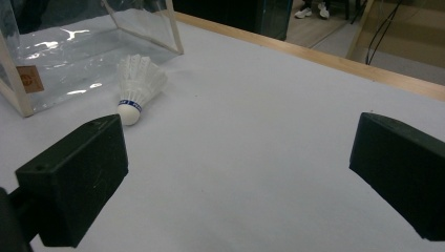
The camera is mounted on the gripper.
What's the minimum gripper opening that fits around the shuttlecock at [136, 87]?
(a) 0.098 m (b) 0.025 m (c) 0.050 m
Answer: c
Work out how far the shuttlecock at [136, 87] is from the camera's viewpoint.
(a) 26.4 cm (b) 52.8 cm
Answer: a
